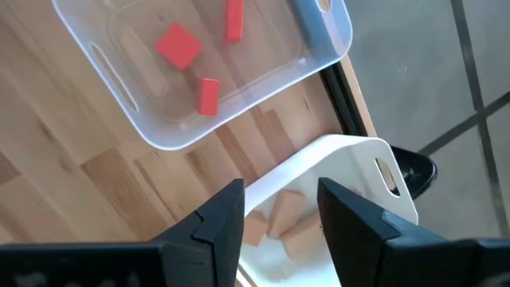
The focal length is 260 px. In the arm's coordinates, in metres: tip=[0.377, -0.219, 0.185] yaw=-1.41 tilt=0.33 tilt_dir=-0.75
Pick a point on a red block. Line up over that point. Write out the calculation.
Red block: at (178, 46)
Spot straight below the gripper: (224, 134)
Gap right in the image: about -0.046 m
Gap up in the image: about 0.085 m
Image right, in the arm's axes = (cos(yaw), sin(yaw)) = (cos(-1.41), sin(-1.41)) = (0.160, -0.987)
Image up, in the arm's axes = (-sin(yaw), cos(yaw)) = (0.987, 0.160)
Move = gap right * image right + gap up * image up = -0.046 * (0.160, -0.987) + 0.085 * (0.987, 0.160) = (0.077, 0.059) m
Goal = tip + move = (0.377, -0.219) + (0.077, 0.059) = (0.454, -0.160) m
Length of the move = sqrt(0.077^2 + 0.059^2) = 0.097 m
Lined up to begin with (within 0.02 m)? 0.097 >= 0.02, so no
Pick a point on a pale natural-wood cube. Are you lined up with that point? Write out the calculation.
Pale natural-wood cube: at (291, 200)
Spot straight below the gripper: (224, 134)
Gap right in the image: about 0.080 m
Gap up in the image: about -0.084 m
Image right, in the arm's axes = (cos(yaw), sin(yaw)) = (cos(-1.41), sin(-1.41)) = (0.160, -0.987)
Image up, in the arm's axes = (-sin(yaw), cos(yaw)) = (0.987, 0.160)
Move = gap right * image right + gap up * image up = 0.080 * (0.160, -0.987) + (-0.084) * (0.987, 0.160) = (-0.070, -0.092) m
Goal = tip + move = (0.377, -0.219) + (-0.070, -0.092) = (0.307, -0.311) m
Length of the move = sqrt((-0.070)^2 + (-0.092)^2) = 0.116 m
Lined up (within 0.02 m)? 0.116 >= 0.02, so no
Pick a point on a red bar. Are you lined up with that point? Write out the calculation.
Red bar: at (233, 30)
Spot straight below the gripper: (224, 134)
Gap right in the image: about 0.004 m
Gap up in the image: about 0.103 m
Image right, in the arm's axes = (cos(yaw), sin(yaw)) = (cos(-1.41), sin(-1.41)) = (0.160, -0.987)
Image up, in the arm's axes = (-sin(yaw), cos(yaw)) = (0.987, 0.160)
Move = gap right * image right + gap up * image up = 0.004 * (0.160, -0.987) + 0.103 * (0.987, 0.160) = (0.102, 0.013) m
Goal = tip + move = (0.377, -0.219) + (0.102, 0.013) = (0.479, -0.206) m
Length of the move = sqrt(0.102^2 + 0.013^2) = 0.103 m
Lined up (within 0.02 m)? 0.103 >= 0.02, so no
